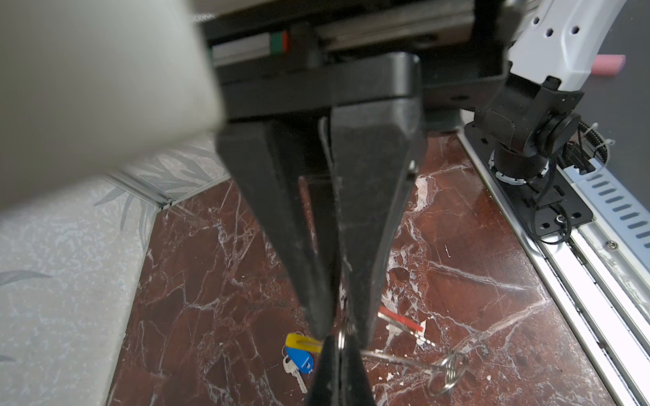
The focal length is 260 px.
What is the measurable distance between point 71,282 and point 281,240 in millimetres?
667

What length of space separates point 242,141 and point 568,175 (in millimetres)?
426

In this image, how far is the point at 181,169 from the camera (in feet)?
2.33

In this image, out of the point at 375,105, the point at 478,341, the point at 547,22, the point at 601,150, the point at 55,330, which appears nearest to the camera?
the point at 375,105

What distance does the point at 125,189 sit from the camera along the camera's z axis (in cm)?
69.6

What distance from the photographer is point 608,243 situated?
0.897ft

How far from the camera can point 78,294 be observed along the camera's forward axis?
1.787 feet

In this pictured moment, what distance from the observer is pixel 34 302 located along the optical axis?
489 mm

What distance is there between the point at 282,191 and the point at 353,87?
0.113 ft

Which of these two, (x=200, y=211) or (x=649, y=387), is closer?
(x=649, y=387)

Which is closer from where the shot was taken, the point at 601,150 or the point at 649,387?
the point at 649,387

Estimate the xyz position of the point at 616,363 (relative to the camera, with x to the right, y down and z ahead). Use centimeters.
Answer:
(28.3, 14.6, 23.8)

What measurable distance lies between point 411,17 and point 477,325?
338 mm

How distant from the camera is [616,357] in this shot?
0.24 metres

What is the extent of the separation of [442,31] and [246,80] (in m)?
0.05

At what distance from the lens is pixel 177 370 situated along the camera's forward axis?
1.496 feet

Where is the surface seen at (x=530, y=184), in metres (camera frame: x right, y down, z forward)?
(0.272, -0.024, 0.329)

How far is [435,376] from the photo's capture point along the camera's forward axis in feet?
0.97

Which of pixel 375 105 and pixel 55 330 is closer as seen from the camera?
pixel 375 105

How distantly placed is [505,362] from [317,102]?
1.119 feet

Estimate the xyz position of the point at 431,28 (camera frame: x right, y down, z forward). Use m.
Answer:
(0.025, -0.038, 0.059)

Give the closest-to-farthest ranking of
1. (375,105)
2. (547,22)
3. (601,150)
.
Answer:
1. (375,105)
2. (547,22)
3. (601,150)

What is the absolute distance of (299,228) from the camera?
0.276 ft
